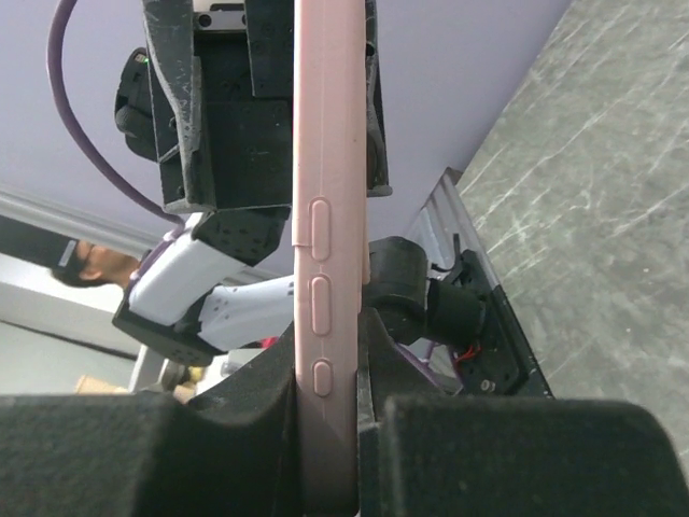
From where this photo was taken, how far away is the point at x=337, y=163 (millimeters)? 83
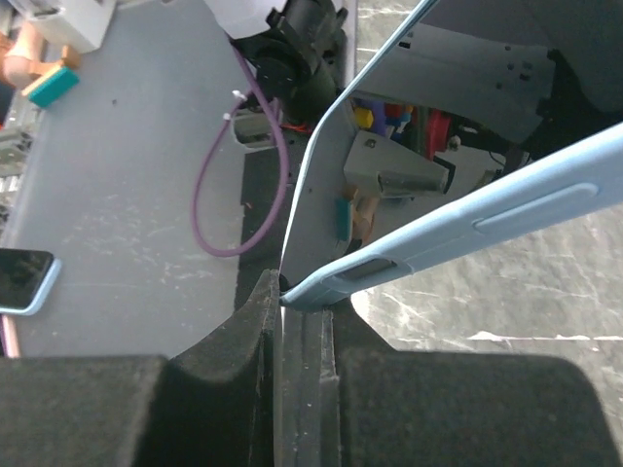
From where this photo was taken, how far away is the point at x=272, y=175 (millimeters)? 465
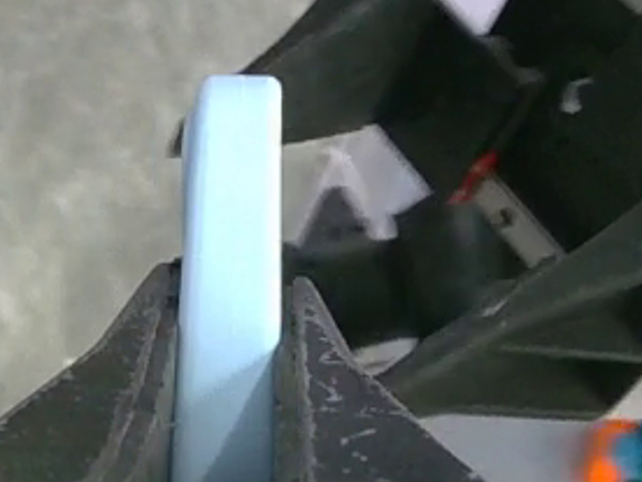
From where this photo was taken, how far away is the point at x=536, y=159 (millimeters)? 296
